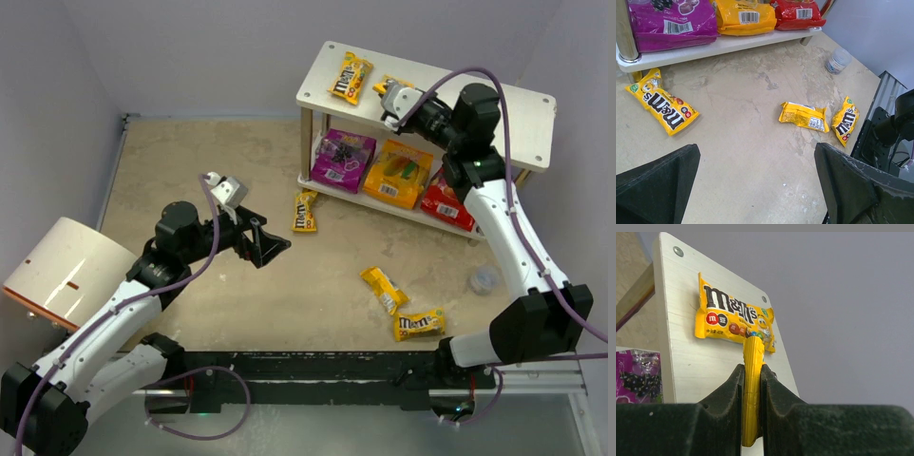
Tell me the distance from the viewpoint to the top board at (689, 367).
6.3 inches.

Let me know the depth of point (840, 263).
16.9 inches.

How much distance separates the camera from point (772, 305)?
19.6 inches.

